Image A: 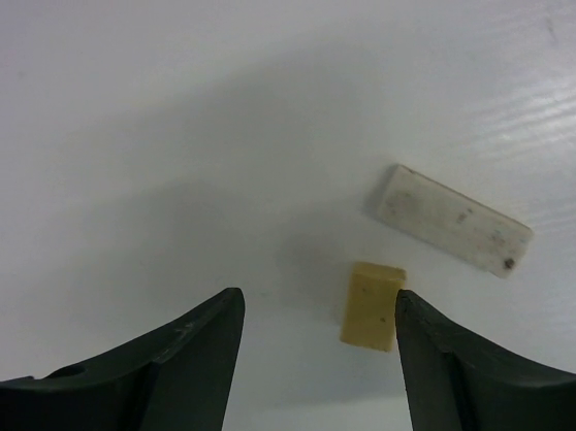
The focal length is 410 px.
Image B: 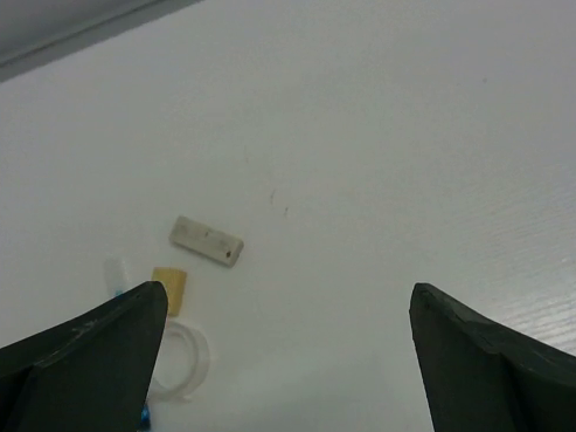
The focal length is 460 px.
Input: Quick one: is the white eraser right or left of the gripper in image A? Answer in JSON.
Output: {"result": "right"}
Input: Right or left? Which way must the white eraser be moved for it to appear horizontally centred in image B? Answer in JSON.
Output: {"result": "right"}
